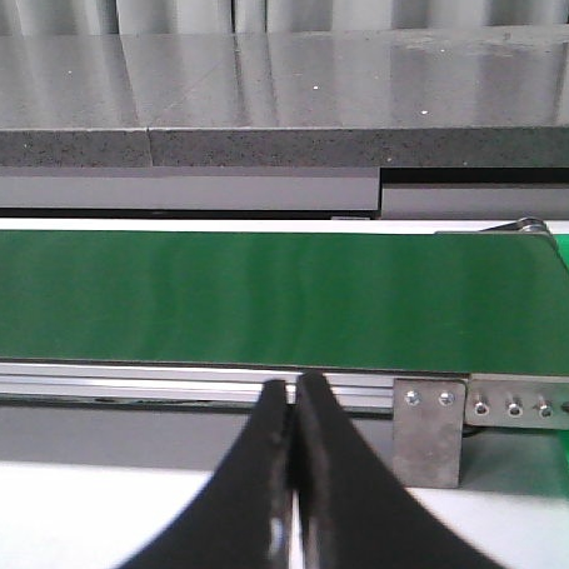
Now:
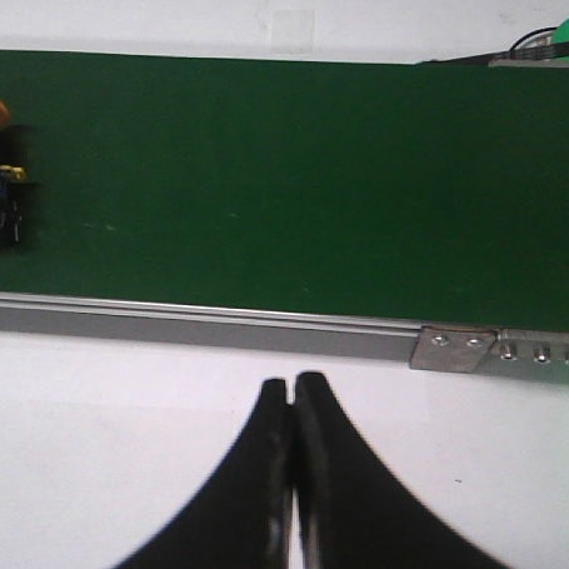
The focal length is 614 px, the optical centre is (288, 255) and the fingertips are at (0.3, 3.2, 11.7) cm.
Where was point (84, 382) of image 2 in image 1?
[35, 501]
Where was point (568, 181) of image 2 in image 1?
[508, 291]
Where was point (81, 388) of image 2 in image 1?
[31, 506]
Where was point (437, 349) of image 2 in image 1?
[413, 426]
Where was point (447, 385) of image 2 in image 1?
[433, 499]
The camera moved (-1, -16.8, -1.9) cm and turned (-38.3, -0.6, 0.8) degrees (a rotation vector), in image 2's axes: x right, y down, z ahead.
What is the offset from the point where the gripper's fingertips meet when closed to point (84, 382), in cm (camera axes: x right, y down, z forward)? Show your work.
Match in image 1: (35, 501)
Lens distortion: small
Corrected for the turn = (35, 501) rotated by (38.3, 0.6, -0.8) degrees = (51, 77)
Disparity in y = 77 − 382 = -305 px
Pixels from centre = 77 − 255 = -178 px
Depth = (focal length × move down − pixels from centre × move ahead) / disparity = (614 × (-16.8) − (-178) × (-1.9)) / (-305) = (-10315.2 − 338.2) / (-305) = -10653.4 / (-305) = 34.9 cm
Right of the camera = (x − centre x) × depth / focal length = (84 − 288) × 34.9 / 614 = -11.6 cm
Down from the camera = (y − centre y) × depth / focal length = (382 − 255) × 34.9 / 614 = 7.2 cm
Offset = (right, down, depth) − fingertips = (-11.6, 7.2, 34.9) − (0.3, 3.2, 11.7) = (-11.9, 4.0, 23.2) cm
Between the fingers? no
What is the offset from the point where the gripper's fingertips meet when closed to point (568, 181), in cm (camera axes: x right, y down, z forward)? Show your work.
Match in image 1: (508, 291)
Lens distortion: small
Corrected for the turn = (508, 291) rotated by (38.3, 0.6, -0.8) degrees = (562, -179)
Disparity in y = -179 − 181 = -360 px
Pixels from centre = -179 − 255 = -434 px
Depth = (focal length × move down − pixels from centre × move ahead) / disparity = (614 × (-16.8) − (-434) × (-1.9)) / (-360) = (-10315.2 − 824.6) / (-360) = -11139.8 / (-360) = 30.9 cm
Right of the camera = (x − centre x) × depth / focal length = (568 − 288) × 30.9 / 614 = 14.1 cm
Down from the camera = (y − centre y) × depth / focal length = (181 − 255) × 30.9 / 614 = -3.7 cm
Offset = (right, down, depth) − fingertips = (14.1, -3.7, 30.9) − (0.3, 3.2, 11.7) = (13.8, -6.9, 19.2) cm
Between the fingers? no
